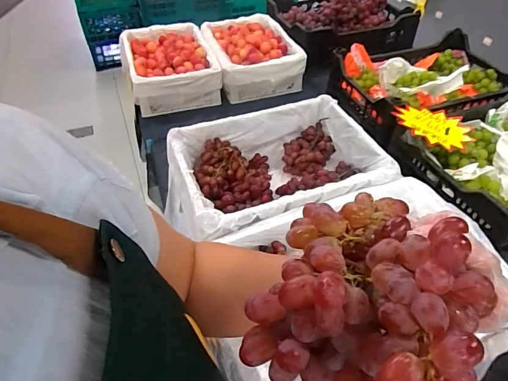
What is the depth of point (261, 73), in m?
1.27
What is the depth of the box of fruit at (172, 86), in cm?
129.1
